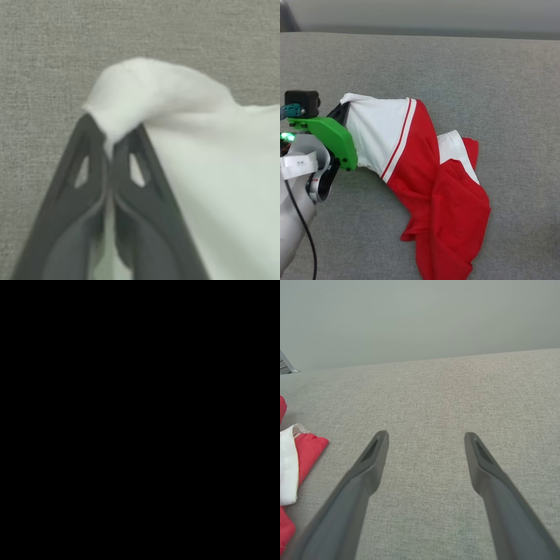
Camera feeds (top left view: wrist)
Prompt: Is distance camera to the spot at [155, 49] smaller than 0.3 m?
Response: Yes

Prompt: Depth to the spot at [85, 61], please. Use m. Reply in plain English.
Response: From the viewpoint of this photo, the spot at [85, 61] is 0.228 m away.

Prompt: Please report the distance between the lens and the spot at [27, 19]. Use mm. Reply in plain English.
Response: The spot at [27, 19] sits 239 mm from the camera.

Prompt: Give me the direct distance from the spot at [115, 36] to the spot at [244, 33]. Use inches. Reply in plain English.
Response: Taking depth into account, the spot at [115, 36] and the spot at [244, 33] are 2.8 in apart.

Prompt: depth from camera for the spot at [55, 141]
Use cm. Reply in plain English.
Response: The camera is separated from the spot at [55, 141] by 20.2 cm.

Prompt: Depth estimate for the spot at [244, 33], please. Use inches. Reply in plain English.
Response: Measured from the camera, the spot at [244, 33] is 10.2 in away.

